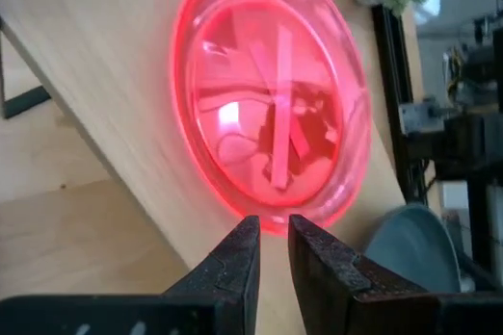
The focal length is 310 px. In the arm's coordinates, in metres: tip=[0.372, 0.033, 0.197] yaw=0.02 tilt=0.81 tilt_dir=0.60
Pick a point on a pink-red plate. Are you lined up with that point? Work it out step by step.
Pink-red plate: pixel (270, 107)
Where the gripper would land if lowered vertically: (192, 221)
Error right in the image ≈ 0.051 m
Error up in the image ≈ 0.065 m
Image right, in the arm's axes = (cos(yaw), sin(yaw)) = (cos(0.02), sin(0.02)) = (1.000, 0.020)
Image up, in the arm's axes = (-sin(yaw), cos(yaw)) = (-0.020, 1.000)
Move = error right * image right + error up * image up = 0.051 * (1.000, 0.020) + 0.065 * (-0.020, 1.000) = (0.050, 0.066) m
Target = tip + move = (0.372, 0.033) + (0.050, 0.066) = (0.422, 0.099) m
Length of the move = sqrt(0.050^2 + 0.066^2) = 0.083 m
Lined up (within 0.02 m)? 0.083 >= 0.02, so no
